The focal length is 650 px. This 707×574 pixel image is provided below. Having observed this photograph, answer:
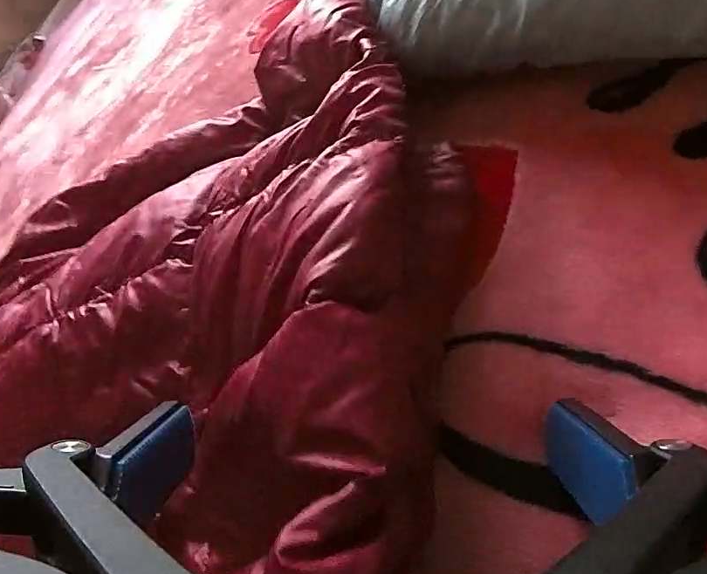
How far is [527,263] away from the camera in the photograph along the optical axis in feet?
0.629

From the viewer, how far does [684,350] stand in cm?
14.5

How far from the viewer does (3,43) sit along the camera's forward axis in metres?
2.129

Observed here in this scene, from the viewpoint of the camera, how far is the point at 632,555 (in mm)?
66

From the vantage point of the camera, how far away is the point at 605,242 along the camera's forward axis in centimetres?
17.7

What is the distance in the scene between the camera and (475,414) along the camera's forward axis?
0.581 ft

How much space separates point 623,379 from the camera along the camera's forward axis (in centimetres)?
15.3

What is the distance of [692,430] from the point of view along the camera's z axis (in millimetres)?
134
